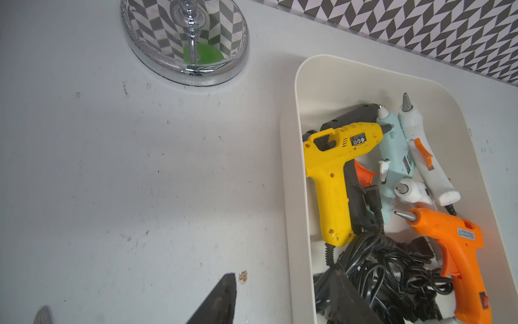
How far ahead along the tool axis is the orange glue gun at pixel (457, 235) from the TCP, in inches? Approximately 3.3 in
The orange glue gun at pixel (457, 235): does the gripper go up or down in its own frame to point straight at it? Down
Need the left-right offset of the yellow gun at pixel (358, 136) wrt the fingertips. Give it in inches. Right: 4.3 in
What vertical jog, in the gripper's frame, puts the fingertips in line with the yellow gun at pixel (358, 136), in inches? Up: 0.8 in
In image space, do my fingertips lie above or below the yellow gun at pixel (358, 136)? Below
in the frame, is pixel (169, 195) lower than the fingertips No
